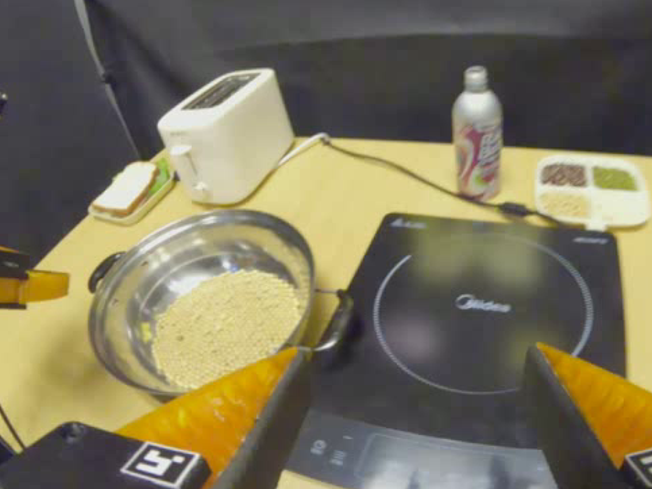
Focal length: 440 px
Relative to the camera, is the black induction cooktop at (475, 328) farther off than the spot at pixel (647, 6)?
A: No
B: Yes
A: No

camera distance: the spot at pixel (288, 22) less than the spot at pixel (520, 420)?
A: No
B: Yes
A: No

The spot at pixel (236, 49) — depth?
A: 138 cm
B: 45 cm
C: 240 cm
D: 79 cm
D: 79 cm

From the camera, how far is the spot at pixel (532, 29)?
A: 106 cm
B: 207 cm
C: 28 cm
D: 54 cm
D: 54 cm

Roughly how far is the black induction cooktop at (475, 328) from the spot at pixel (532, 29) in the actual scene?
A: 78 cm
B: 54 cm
B: 54 cm

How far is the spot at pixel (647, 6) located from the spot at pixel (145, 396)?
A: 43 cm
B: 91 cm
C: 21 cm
B: 91 cm

